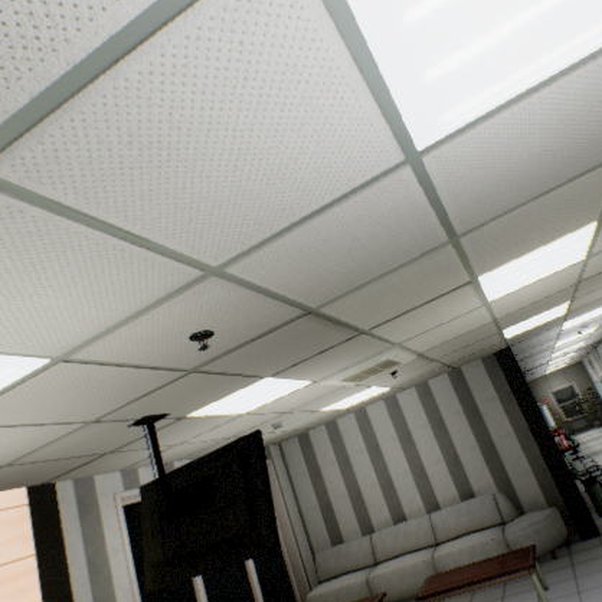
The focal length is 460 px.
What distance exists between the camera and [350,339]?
396 cm

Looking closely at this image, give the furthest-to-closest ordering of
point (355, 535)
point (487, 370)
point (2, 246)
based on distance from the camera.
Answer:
point (355, 535)
point (487, 370)
point (2, 246)

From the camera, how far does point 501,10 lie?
4.21ft

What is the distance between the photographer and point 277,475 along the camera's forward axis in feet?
29.7

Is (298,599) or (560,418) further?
(560,418)

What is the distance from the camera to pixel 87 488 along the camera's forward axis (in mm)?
5700

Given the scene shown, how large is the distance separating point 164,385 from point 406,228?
216 cm

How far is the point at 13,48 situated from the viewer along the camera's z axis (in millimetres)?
1058

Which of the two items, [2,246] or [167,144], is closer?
[167,144]

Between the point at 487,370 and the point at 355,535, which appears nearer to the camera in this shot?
the point at 487,370

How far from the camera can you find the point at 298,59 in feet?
4.13

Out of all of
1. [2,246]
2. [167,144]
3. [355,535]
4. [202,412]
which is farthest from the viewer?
[355,535]

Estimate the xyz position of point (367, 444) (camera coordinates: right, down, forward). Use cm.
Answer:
(133, 278, 869)

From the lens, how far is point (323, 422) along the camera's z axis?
29.0 feet

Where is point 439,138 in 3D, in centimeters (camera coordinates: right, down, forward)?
(54, -62, 174)

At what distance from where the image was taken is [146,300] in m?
2.21

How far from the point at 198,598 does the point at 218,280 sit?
19.7 ft

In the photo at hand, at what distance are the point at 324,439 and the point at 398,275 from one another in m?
6.87

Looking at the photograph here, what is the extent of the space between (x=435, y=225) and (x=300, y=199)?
93 cm

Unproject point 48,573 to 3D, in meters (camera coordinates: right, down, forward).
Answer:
(-2.50, 2.76, 4.88)

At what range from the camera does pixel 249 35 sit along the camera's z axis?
1.16 meters

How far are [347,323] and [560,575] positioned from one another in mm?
5274

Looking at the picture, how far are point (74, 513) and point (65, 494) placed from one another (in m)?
0.23
